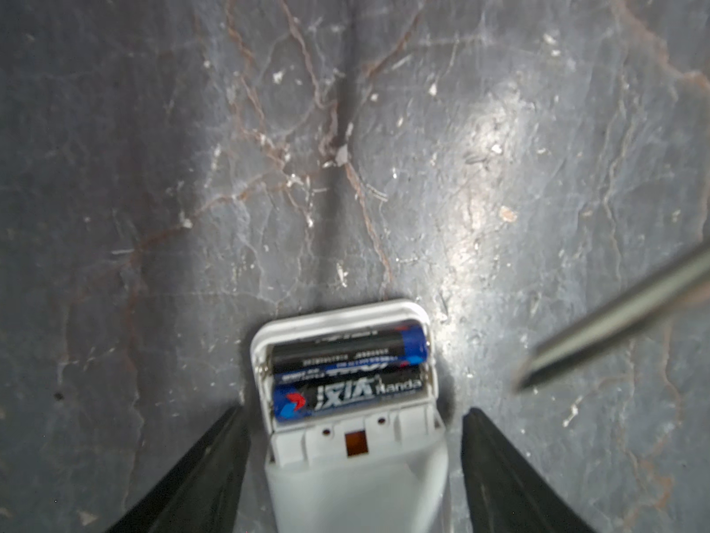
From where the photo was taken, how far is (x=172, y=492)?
2.44 inches

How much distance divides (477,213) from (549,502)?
6.8cm

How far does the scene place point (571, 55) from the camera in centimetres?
8.7

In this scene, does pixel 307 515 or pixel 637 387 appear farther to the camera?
pixel 637 387

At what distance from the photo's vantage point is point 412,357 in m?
0.084

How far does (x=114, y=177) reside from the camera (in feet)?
0.264

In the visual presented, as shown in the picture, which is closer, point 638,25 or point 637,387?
point 638,25

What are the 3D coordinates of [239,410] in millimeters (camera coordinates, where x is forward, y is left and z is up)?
(95, 37, -43)

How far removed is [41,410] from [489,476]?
0.420 feet

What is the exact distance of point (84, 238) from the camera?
0.271ft

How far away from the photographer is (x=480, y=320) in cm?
10.0

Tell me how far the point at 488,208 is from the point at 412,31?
5.3cm

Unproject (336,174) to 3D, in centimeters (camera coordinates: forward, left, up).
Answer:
(8.7, 0.5, 2.5)

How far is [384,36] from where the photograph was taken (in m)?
0.081

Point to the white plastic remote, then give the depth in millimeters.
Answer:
(354, 488), 85 millimeters

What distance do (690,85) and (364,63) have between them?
0.340 ft

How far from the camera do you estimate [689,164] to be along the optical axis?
3.85 inches
